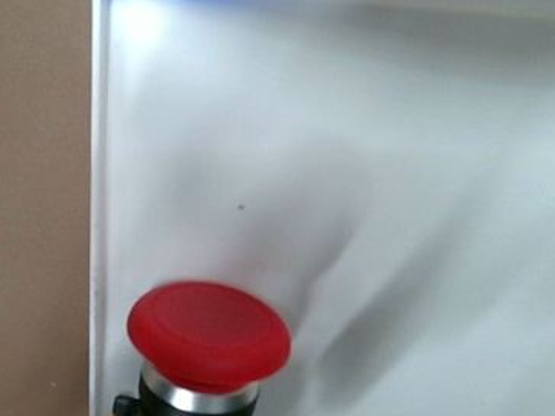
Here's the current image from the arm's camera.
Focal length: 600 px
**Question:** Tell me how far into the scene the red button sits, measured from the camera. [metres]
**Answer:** 0.141

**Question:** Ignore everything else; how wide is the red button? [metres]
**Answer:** 0.038

